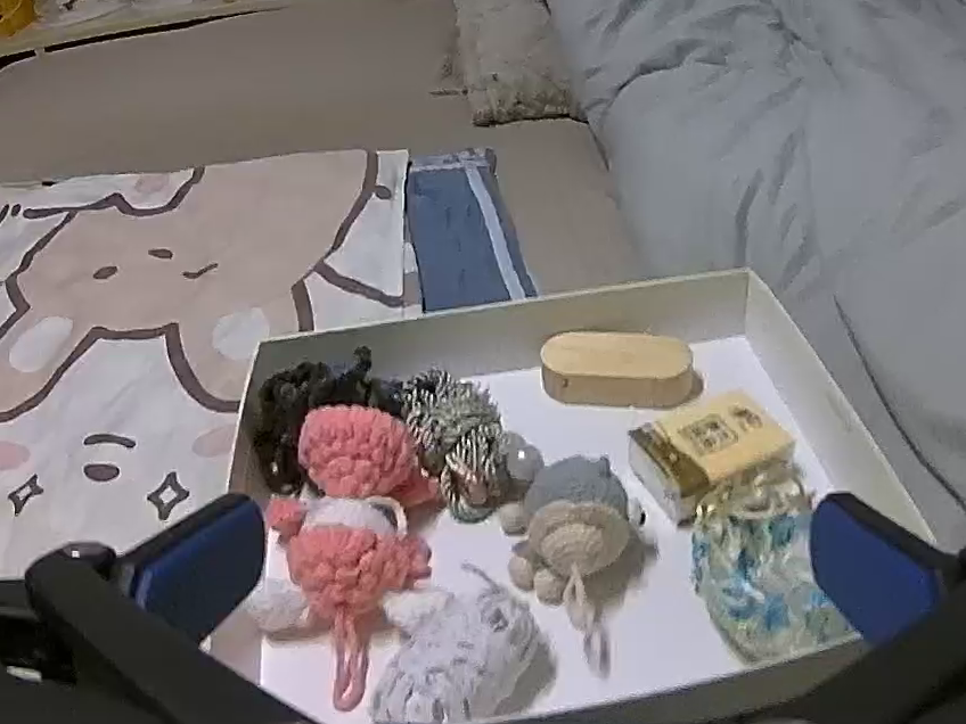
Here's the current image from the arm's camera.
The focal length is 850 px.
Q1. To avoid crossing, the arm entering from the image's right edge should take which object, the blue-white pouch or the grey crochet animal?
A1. the blue-white pouch

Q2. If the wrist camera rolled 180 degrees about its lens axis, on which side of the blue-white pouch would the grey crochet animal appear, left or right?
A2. right

